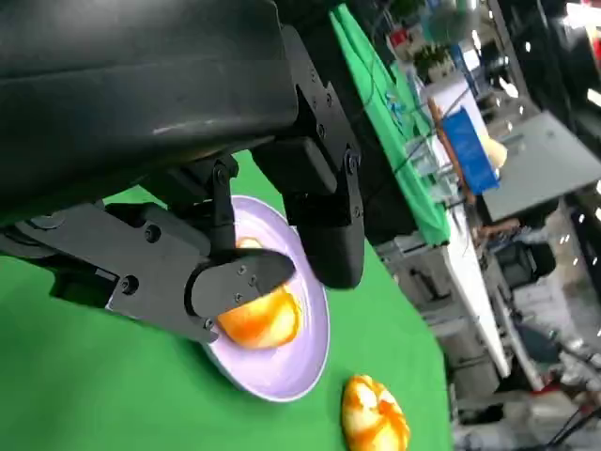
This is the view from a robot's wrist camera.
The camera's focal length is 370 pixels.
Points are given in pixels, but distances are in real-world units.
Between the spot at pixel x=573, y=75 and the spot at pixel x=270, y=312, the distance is 526 centimeters.
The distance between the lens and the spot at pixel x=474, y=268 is 143 centimeters.
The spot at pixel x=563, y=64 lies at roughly 418 centimeters from the camera.
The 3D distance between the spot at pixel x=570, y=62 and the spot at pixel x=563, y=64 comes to 6 centimeters.
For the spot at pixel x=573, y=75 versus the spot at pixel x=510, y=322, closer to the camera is the spot at pixel x=510, y=322.
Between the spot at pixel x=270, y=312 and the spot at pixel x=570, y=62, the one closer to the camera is the spot at pixel x=270, y=312.
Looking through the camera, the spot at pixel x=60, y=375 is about 20 centimeters away.
